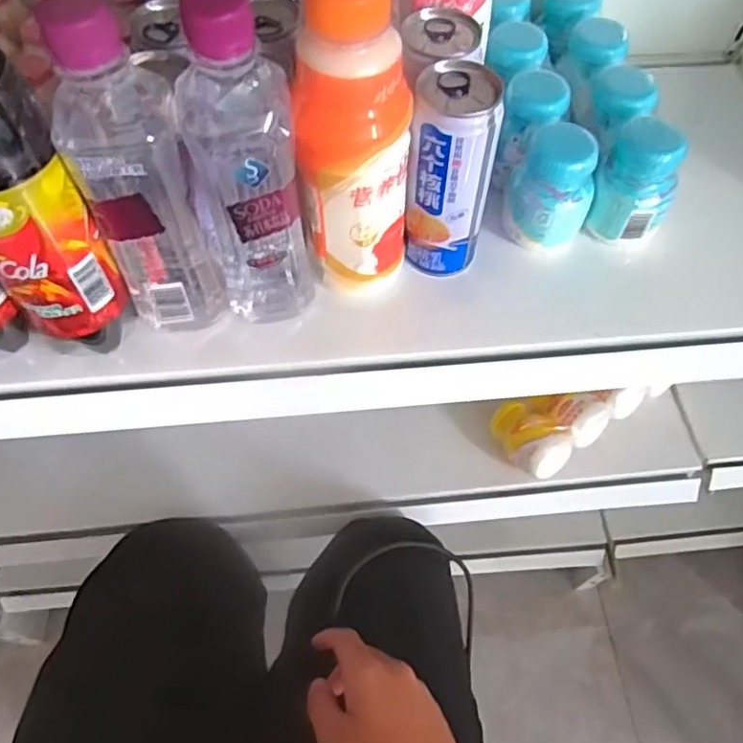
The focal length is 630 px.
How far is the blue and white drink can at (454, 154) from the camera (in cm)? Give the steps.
Endpoints: (462, 60), (445, 276)
True span ≈ 13.6 cm
Apparent span = √((462 − 445)² + (276 − 60)²) = 217 px
Distance = focal length × true span ÷ apparent span = 630 × 13.6 ÷ 217 = 39.5 cm
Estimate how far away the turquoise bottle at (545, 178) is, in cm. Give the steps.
Endpoints: (572, 123), (527, 248)
True span ≈ 8.9 cm
Apparent span = √((572 − 527)² + (248 − 123)²) = 133 px
Distance = focal length × true span ÷ apparent span = 630 × 8.9 ÷ 133 = 42.2 cm
